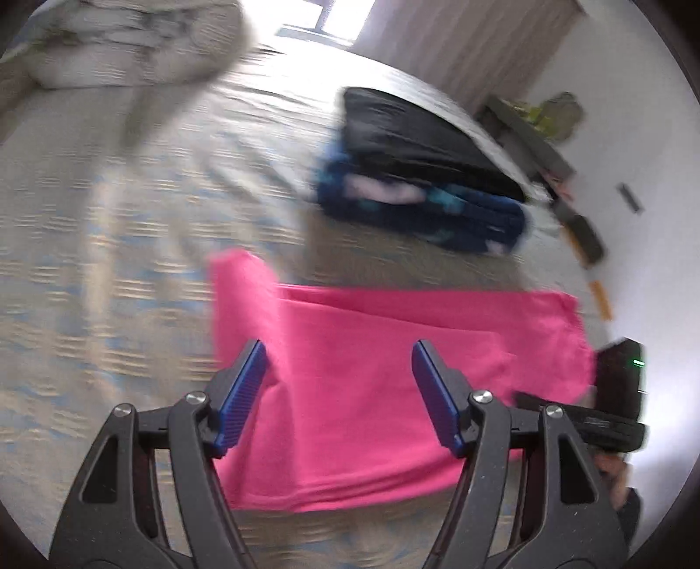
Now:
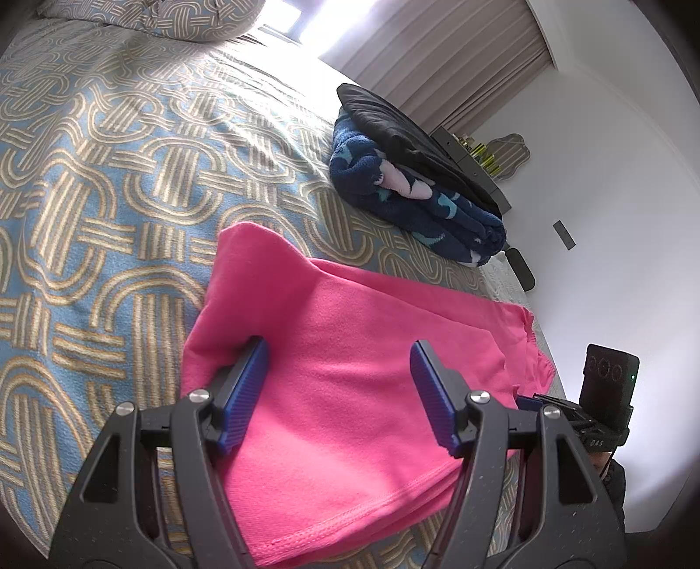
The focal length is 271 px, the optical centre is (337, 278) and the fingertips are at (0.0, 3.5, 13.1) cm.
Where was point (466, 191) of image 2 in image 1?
[472, 182]
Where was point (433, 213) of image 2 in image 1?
[434, 212]
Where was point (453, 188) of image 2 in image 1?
[456, 182]
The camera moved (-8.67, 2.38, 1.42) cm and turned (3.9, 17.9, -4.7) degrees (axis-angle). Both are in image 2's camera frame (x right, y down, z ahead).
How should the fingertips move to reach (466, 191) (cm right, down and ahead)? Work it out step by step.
In image 1: (472, 182)
Lens distortion: large, but it has little effect on this depth
Without the rotation = (472, 182) rotated by (-3.9, -17.9, 4.7) degrees = (382, 217)
Disparity in x = 382 - 466 = -84 px
Pixels from centre = 382 - 337 = 45 px
Depth = (focal length * move right - pixels from centre * move ahead) / disparity = (271 * (-8.67) - 45 * 1.42) / (-84) = (-2349.57 - 63.9) / (-84) = -2413.47 / (-84) = 28.7 cm
Right of the camera: about 15.5 cm
Down from the camera: about -10.4 cm
From the fingertips = (right, down, depth) - fingertips = (15.5, -10.4, 28.7) - (0.0, 3.5, 13.1) = (15.5, -13.9, 15.6) cm
Would closing now pinch that exact spot? no
